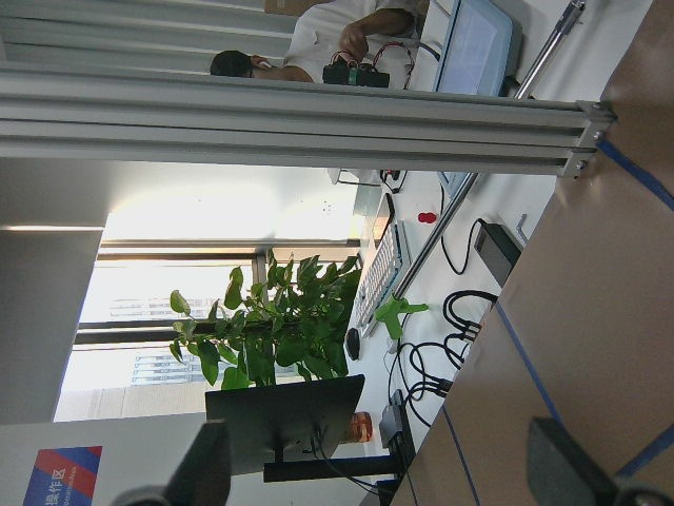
1. Work out how far the surface at (394, 294) is from the camera's viewpoint.
1) 95.2 centimetres
2) 194.2 centimetres
1
2. Report the depth value at the surface at (621, 364).
1) 27.7 centimetres
2) 12.1 centimetres
3) 18.3 centimetres
4) 42.0 centimetres
4
3. Please give distance of the surface at (656, 324) from the surface at (579, 337).
1) 9.1 centimetres
2) 4.6 centimetres
1
4. In this image, which is closer: the surface at (489, 172) or the surface at (533, 208)?
1) the surface at (489, 172)
2) the surface at (533, 208)
1
5. Find the distance between the surface at (539, 403) and the camera.
1) 28.6 centimetres
2) 53.2 centimetres
2
